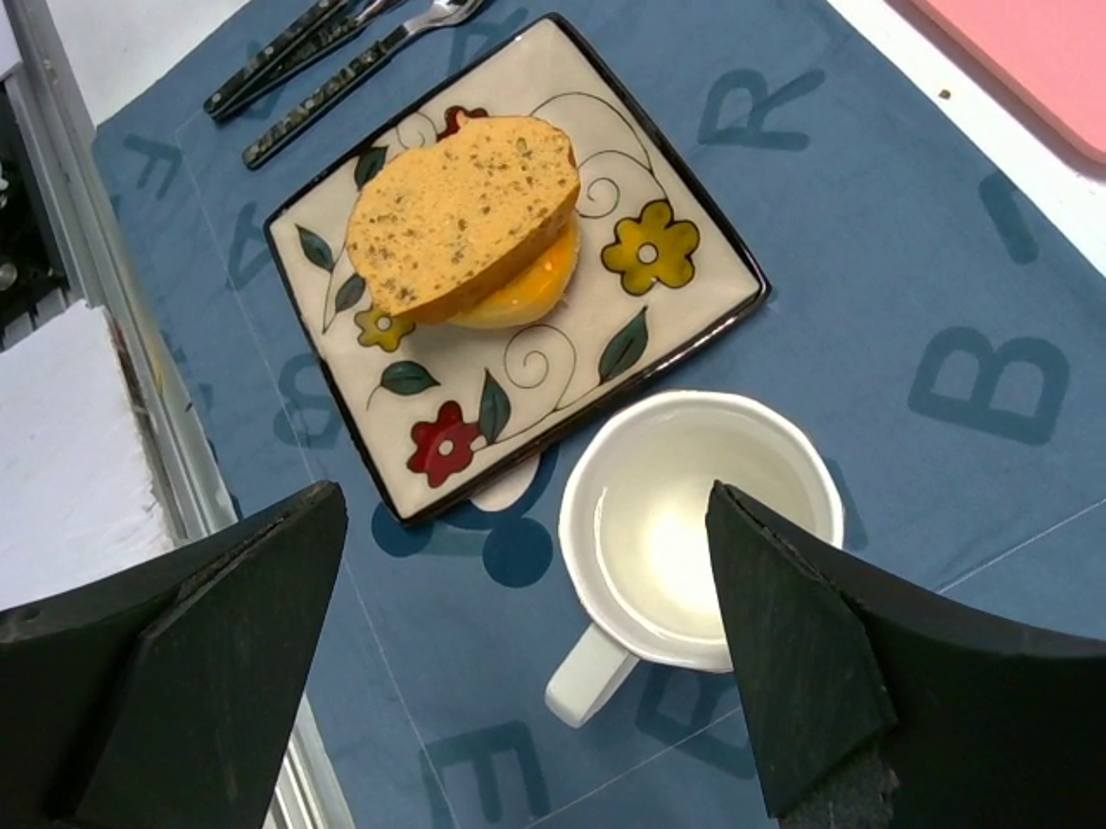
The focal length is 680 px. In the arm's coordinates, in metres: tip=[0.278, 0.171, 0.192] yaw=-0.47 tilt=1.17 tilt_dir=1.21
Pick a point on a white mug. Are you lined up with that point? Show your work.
White mug: pixel (635, 551)
Where the gripper would land if lowered straight down: (589, 533)
Offset right in the image ≈ 0.012 m
Offset up in the image ≈ -0.005 m
Image right, in the arm's axes = (cos(yaw), sin(yaw)) = (cos(-0.47), sin(-0.47)) = (0.892, -0.453)
Image up, in the arm's axes = (-sin(yaw), cos(yaw)) = (0.453, 0.892)
Move = offset right × image right + offset up × image up = 0.012 × (0.892, -0.453) + (-0.005) × (0.453, 0.892) = (0.008, -0.010) m
Goal = tip + move = (0.278, 0.171) + (0.008, -0.010) = (0.286, 0.161) m
Length of the move = √(0.008² + (-0.010)²) = 0.013 m
Lined up (within 0.02 m)? 0.013 < 0.02, so yes
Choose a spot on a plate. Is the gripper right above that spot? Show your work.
Plate: pixel (446, 405)
Where the gripper would land if lowered straight down: (589, 533)
Offset right in the image ≈ -0.094 m
Offset up in the image ≈ 0.077 m
Image right, in the arm's axes = (cos(yaw), sin(yaw)) = (cos(-0.47), sin(-0.47)) = (0.892, -0.453)
Image up, in the arm's axes = (-sin(yaw), cos(yaw)) = (0.453, 0.892)
Move = offset right × image right + offset up × image up = -0.094 × (0.892, -0.453) + 0.077 × (0.453, 0.892) = (-0.049, 0.111) m
Goal = tip + move = (0.278, 0.171) + (-0.049, 0.111) = (0.229, 0.282) m
Length of the move = √((-0.049)² + 0.111²) = 0.121 m
Lined up (within 0.02 m)? 0.121 ≥ 0.02, so no
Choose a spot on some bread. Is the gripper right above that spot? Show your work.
Bread: pixel (462, 211)
Where the gripper would land if lowered straight down: (589, 533)
Offset right in the image ≈ -0.063 m
Offset up in the image ≈ 0.144 m
Image right, in the arm's axes = (cos(yaw), sin(yaw)) = (cos(-0.47), sin(-0.47)) = (0.892, -0.453)
Image up, in the arm's axes = (-sin(yaw), cos(yaw)) = (0.453, 0.892)
Move = offset right × image right + offset up × image up = -0.063 × (0.892, -0.453) + 0.144 × (0.453, 0.892) = (0.009, 0.157) m
Goal = tip + move = (0.278, 0.171) + (0.009, 0.157) = (0.287, 0.328) m
Length of the move = √(0.009² + 0.157²) = 0.157 m
Lined up (within 0.02 m)? 0.157 ≥ 0.02, so no
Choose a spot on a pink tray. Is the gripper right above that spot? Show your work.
Pink tray: pixel (1042, 44)
Where the gripper would land if lowered straight down: (589, 533)
Offset right in the image ≈ 0.197 m
Offset up in the image ≈ 0.231 m
Image right, in the arm's axes = (cos(yaw), sin(yaw)) = (cos(-0.47), sin(-0.47)) = (0.892, -0.453)
Image up, in the arm's axes = (-sin(yaw), cos(yaw)) = (0.453, 0.892)
Move = offset right × image right + offset up × image up = 0.197 × (0.892, -0.453) + 0.231 × (0.453, 0.892) = (0.280, 0.117) m
Goal = tip + move = (0.278, 0.171) + (0.280, 0.117) = (0.558, 0.288) m
Length of the move = √(0.280² + 0.117²) = 0.303 m
Lined up (within 0.02 m)? 0.303 ≥ 0.02, so no
